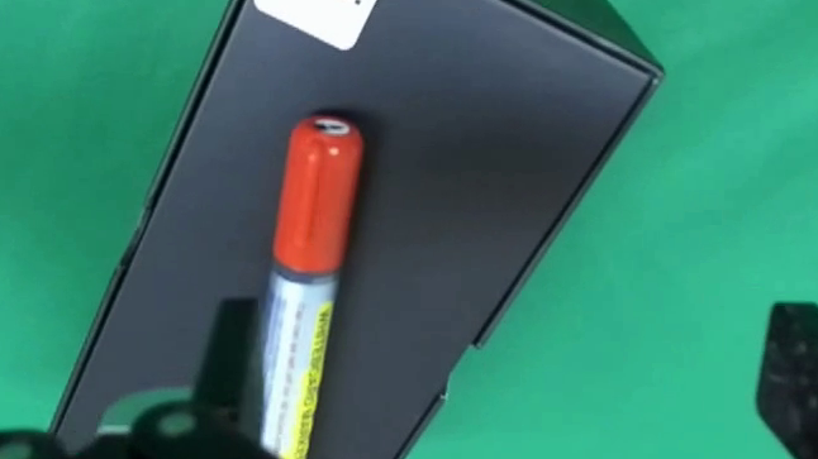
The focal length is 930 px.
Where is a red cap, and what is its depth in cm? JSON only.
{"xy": [324, 142], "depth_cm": 22.1}
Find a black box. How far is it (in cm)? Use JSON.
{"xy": [404, 28], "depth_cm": 21.7}
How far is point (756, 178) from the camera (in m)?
0.316
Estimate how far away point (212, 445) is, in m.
0.111
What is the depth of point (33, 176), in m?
0.323
